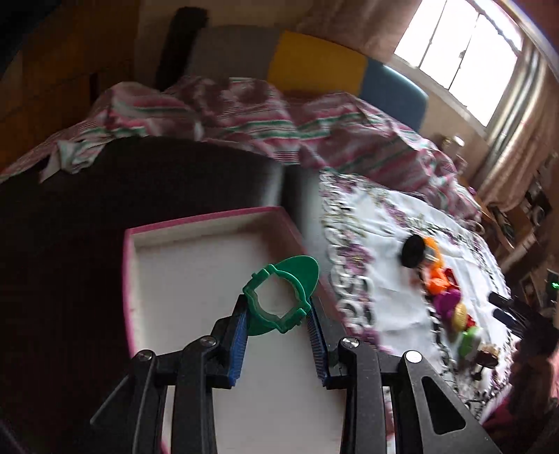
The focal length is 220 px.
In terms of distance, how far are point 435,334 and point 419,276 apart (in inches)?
4.36

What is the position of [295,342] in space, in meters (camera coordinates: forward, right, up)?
(0.197, 0.018, -0.097)

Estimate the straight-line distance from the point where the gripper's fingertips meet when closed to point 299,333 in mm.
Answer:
95

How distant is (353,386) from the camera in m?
0.051

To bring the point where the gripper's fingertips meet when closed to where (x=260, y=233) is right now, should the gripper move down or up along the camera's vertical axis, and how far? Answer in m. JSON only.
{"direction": "up", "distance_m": 0.049}

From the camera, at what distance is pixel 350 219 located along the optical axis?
348 millimetres

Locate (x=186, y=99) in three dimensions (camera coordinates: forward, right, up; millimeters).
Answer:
(572, -315, 502)

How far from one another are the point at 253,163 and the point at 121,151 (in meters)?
0.292

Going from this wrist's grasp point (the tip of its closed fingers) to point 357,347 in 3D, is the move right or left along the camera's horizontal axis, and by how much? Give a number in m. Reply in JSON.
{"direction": "right", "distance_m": 0.030}

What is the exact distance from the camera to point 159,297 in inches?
7.51

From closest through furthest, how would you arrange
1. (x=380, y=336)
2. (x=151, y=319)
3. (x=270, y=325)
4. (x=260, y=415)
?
(x=270, y=325)
(x=260, y=415)
(x=151, y=319)
(x=380, y=336)

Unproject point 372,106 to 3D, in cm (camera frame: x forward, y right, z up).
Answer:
(65.3, 37.3, 53.9)

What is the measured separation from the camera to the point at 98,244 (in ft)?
0.681

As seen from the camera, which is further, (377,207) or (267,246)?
(377,207)

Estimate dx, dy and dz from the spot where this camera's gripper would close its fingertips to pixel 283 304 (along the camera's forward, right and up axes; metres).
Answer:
(0.091, 0.006, -0.029)

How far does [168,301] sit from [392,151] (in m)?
0.664

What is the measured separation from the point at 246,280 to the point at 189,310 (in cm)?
6.9

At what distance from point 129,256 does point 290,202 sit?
9.74 inches

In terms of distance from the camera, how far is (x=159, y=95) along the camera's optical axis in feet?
1.363

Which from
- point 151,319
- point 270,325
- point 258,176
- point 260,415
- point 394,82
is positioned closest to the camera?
point 270,325

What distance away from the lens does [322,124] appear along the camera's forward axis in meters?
0.583

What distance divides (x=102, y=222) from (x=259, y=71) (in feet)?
2.663

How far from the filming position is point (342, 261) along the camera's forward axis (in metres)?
0.284

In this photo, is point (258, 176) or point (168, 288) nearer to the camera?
point (168, 288)

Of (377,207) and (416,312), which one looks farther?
(377,207)

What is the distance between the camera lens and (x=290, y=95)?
28.20 inches

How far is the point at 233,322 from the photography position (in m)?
0.087
